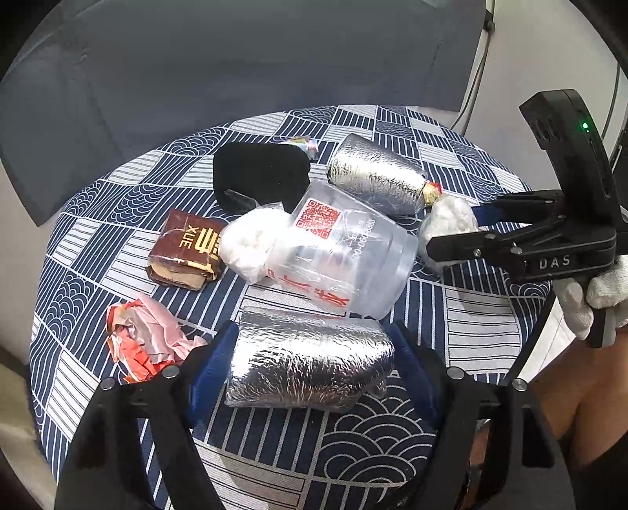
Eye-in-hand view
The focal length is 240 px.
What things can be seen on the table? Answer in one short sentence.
The table holds silver foil-wrapped items, a clear plastic cup, a brown snack pack, a crumpled pink and red wrapper, a white wad and a black item.
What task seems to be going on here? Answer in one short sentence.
Hand-held grippers seem to be picking up or sorting used packaging and other items on a table.
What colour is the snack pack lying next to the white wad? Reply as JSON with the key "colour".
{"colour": "brown"}
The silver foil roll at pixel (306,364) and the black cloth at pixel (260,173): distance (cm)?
14.6
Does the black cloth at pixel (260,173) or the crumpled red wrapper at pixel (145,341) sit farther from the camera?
black cloth
